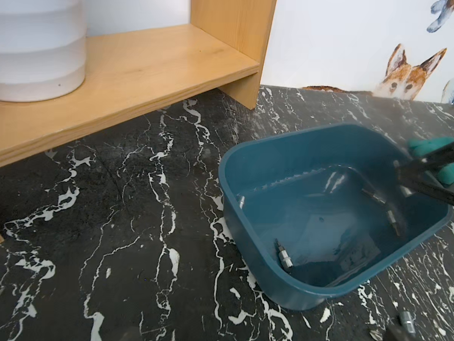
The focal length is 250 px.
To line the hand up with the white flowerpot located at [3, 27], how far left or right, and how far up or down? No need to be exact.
left 0.17 meters, up 0.11 meters

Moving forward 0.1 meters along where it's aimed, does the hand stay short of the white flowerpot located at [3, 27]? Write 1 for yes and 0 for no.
1

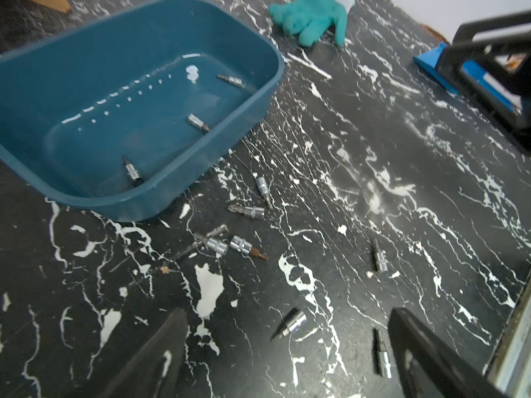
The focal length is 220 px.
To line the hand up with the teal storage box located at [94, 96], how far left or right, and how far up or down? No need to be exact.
left 0.21 meters, up 0.07 meters

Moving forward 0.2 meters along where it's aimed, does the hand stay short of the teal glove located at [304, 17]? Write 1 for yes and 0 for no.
1

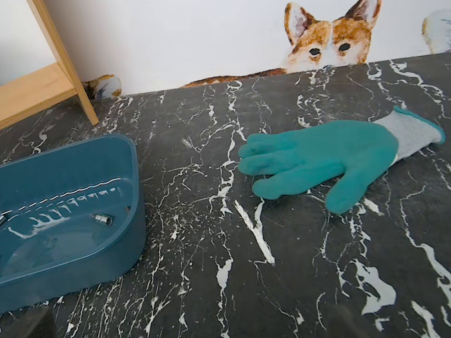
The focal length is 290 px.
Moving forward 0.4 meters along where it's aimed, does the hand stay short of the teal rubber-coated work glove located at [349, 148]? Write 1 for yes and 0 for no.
0

